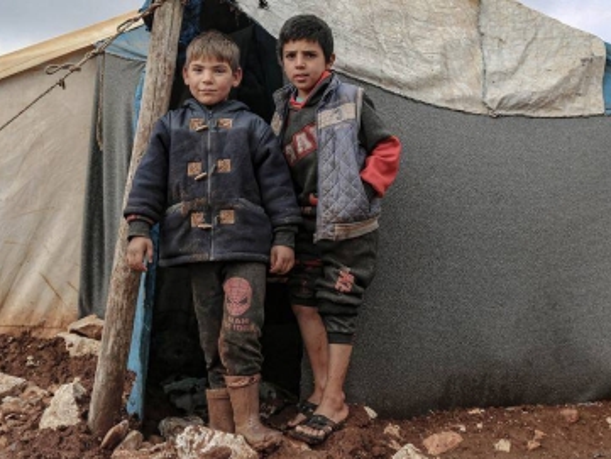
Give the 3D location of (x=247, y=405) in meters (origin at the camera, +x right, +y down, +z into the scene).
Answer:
(-0.20, 0.60, 2.42)

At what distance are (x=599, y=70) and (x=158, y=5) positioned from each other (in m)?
2.23

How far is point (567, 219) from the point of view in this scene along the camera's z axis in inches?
133

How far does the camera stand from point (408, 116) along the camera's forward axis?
10.2 feet

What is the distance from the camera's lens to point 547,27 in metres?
3.59

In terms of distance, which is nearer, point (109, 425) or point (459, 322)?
point (109, 425)

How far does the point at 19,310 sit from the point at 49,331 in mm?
258

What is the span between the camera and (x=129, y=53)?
4837mm

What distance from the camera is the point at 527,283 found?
10.8 ft

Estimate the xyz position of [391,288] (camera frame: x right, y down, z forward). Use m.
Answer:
(0.37, 0.25, 2.98)

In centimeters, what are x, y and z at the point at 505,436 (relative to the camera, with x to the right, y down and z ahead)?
(83, 86, 291)

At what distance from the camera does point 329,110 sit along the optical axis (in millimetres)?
2534

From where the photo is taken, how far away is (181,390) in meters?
3.14

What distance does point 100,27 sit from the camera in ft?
18.2

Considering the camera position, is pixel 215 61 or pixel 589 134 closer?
pixel 215 61

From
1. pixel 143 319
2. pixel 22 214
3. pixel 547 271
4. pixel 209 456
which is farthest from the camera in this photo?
pixel 22 214

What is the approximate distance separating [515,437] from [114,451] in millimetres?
1605

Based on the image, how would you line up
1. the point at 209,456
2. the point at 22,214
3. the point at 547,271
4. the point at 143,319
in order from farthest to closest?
the point at 22,214, the point at 547,271, the point at 143,319, the point at 209,456

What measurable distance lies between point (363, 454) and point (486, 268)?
1.16m

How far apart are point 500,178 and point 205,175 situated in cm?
151

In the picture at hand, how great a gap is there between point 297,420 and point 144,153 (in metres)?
1.13

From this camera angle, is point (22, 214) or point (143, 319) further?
point (22, 214)

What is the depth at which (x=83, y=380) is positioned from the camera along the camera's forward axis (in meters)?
3.51
